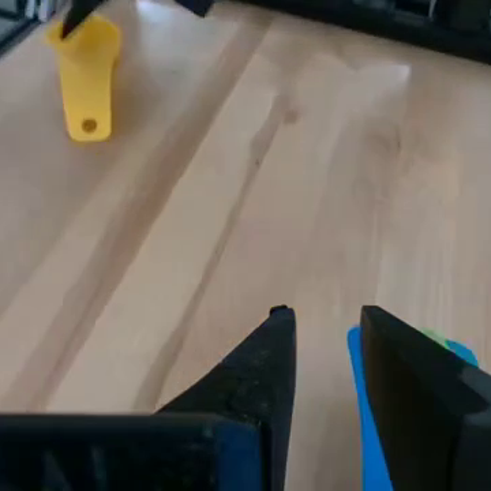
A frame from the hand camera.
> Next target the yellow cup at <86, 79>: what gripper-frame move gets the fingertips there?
15.1 cm to the left, then 5.9 cm up, then 23.9 cm forward
